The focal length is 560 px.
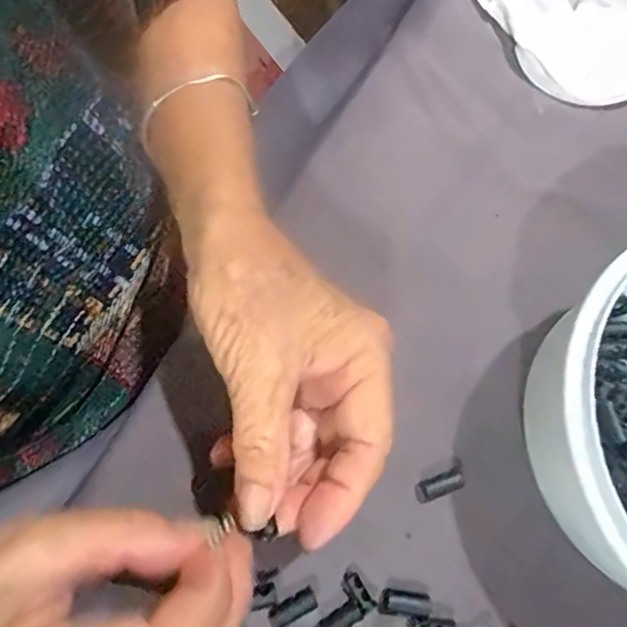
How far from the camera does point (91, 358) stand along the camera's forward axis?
1.003ft

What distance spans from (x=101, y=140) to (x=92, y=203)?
0.093 ft

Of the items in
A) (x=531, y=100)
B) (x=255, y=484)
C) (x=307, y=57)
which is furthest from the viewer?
(x=307, y=57)

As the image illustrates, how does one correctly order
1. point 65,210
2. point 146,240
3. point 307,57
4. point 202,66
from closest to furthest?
1. point 65,210
2. point 202,66
3. point 146,240
4. point 307,57

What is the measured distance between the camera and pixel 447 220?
0.301 m

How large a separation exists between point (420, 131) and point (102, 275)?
0.622 feet

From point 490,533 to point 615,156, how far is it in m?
0.213

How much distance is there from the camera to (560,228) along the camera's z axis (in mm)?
302

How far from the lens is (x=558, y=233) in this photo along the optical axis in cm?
30.1

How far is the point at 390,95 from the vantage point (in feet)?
1.047

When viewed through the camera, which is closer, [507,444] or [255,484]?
[255,484]

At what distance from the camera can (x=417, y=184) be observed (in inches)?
12.07

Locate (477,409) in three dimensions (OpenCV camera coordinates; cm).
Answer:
(7.8, 4.5, 27.4)

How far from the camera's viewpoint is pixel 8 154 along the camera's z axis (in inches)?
7.90

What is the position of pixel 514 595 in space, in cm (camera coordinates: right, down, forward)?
(8.7, 12.3, 25.6)

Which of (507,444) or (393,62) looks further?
(393,62)

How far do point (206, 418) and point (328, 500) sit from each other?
8.7 cm

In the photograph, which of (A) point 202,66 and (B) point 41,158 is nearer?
(B) point 41,158

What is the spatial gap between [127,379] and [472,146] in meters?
0.244

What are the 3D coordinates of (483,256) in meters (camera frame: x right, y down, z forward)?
(0.089, -0.030, 0.296)

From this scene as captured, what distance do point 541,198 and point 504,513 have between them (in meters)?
0.164

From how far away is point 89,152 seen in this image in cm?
23.6

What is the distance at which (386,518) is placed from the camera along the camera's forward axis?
0.263 metres
